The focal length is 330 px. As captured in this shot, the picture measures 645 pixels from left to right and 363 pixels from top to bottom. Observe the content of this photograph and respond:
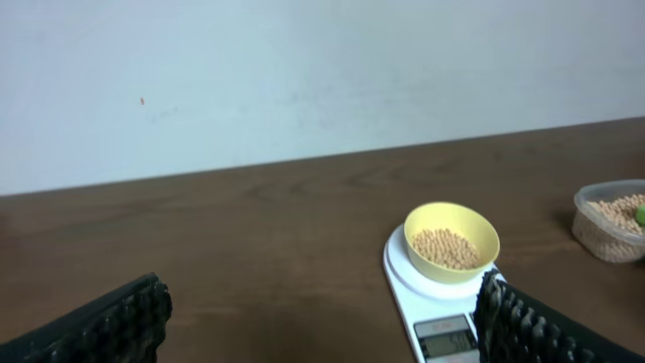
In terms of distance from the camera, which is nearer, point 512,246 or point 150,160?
point 512,246

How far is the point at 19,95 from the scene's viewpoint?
552 mm

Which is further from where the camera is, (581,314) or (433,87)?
(433,87)

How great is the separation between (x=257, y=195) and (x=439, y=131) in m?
0.438

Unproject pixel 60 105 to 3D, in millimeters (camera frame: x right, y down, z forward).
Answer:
(-468, -134, 573)

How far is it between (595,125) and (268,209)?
0.837 metres

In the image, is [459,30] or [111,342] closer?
[111,342]

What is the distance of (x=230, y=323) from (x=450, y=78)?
0.613m

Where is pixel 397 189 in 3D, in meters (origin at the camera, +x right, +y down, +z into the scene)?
(0.139, 0.015, 0.638)

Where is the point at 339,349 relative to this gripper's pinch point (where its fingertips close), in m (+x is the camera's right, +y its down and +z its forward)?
(0.017, 0.170, 0.300)

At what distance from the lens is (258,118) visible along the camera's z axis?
65.4 cm

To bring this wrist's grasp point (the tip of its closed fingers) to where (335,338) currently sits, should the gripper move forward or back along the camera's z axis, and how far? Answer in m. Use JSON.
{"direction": "forward", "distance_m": 0.312}

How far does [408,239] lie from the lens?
0.448m

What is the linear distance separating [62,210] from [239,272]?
1.303 feet

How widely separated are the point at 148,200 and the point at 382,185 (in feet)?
1.496

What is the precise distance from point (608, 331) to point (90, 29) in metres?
0.851

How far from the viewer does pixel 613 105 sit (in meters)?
0.811

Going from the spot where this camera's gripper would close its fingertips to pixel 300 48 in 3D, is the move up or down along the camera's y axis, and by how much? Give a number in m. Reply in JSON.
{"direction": "up", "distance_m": 0.273}

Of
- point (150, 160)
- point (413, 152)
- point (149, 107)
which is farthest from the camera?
point (413, 152)

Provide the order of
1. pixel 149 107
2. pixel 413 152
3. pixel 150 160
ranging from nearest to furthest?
pixel 149 107 → pixel 150 160 → pixel 413 152

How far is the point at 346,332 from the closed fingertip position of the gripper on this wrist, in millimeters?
355

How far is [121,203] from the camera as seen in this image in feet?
2.059

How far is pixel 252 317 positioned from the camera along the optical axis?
43.3 cm

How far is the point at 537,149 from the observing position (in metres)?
0.737

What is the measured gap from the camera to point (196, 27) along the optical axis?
54.1cm

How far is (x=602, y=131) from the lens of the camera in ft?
2.594

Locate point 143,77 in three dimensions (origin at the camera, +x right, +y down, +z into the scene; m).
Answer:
(-0.320, -0.183, 0.570)
